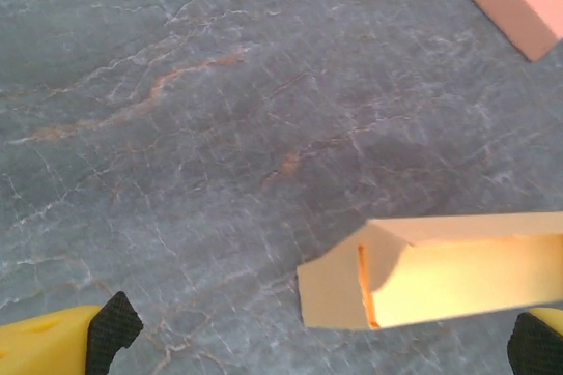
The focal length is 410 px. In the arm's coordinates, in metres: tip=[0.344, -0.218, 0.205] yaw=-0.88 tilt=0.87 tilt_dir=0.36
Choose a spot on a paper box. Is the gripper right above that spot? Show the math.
Paper box: at (471, 269)
Where the gripper would land: (213, 327)
Offset right in the image ≈ 0.120 m
Offset up in the image ≈ 0.027 m
Image right, in the arm's axes = (cos(yaw), sin(yaw)) = (cos(-0.88), sin(-0.88)) = (0.637, -0.771)
Image up, in the arm's axes = (-sin(yaw), cos(yaw)) = (0.771, 0.637)
Move = offset right × image right + offset up × image up = 0.120 × (0.637, -0.771) + 0.027 × (0.771, 0.637) = (0.097, -0.075) m
Goal = tip + move = (0.344, -0.218) + (0.097, -0.075) = (0.441, -0.293) m
Length of the move = √(0.097² + (-0.075)²) = 0.123 m
Lined up (within 0.02 m)? 0.123 ≥ 0.02, so no
